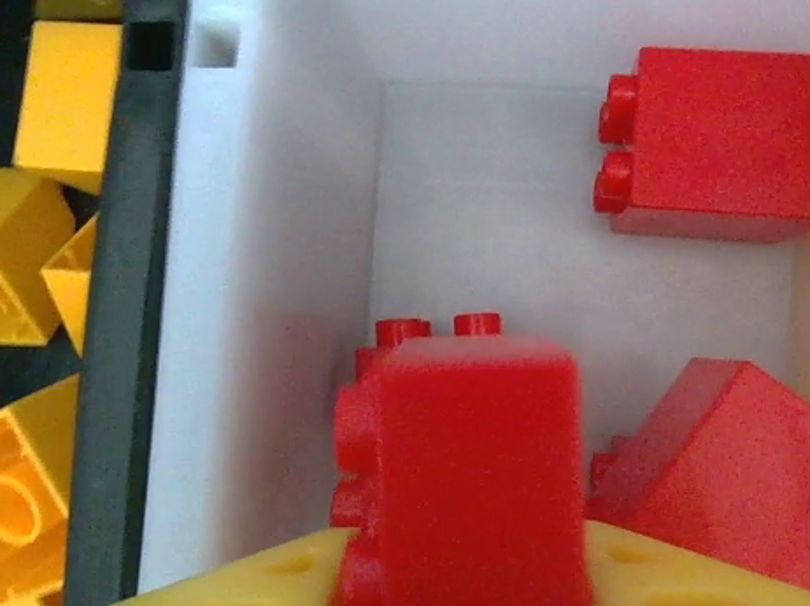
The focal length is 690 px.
### If I want the fingers aimed exactly at the squared-up red brick at x=730, y=140, how do I shift them without going forward? (Unit: cm)
right: 5.1 centimetres; up: 4.4 centimetres

### If I want the fingers aimed exactly at the white bin at x=295, y=53, how do I shift them without going forward? (Unit: cm)
left: 2.5 centimetres; up: 6.1 centimetres

### If I want the fingers aimed exactly at the tilted red brick at x=760, y=473, how do I shift them without going forward? (Unit: cm)
right: 4.3 centimetres; up: 0.7 centimetres

### If I want the fingers aimed exactly at the held red brick at x=470, y=473, how do I shift them without going forward? (Unit: cm)
right: 0.0 centimetres; up: 3.2 centimetres

### Question for the scene: gripper goes 10 centimetres ahead in its facing direction — is the squared-up red brick at x=730, y=140 still beyond it?
no

